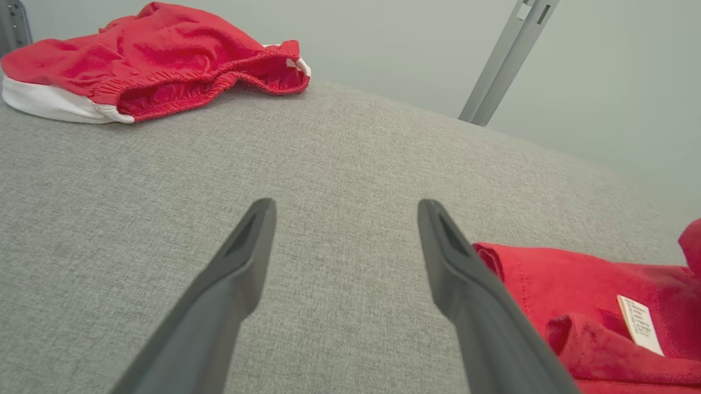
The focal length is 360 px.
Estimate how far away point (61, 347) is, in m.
0.143
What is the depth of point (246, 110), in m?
0.307
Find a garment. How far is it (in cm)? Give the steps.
Position in the image: (144, 70)
Edge pixels: (2, 87), (256, 42)
Size in pixels = sqrt((256 - 2)^2 + (87 - 42)^2) = 258 px
Real size ≈ 20.2 cm
Depth = focal length * real size / size in pixels = 360 * 20.2 / 258 = 28.2 cm
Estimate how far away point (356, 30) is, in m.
0.650
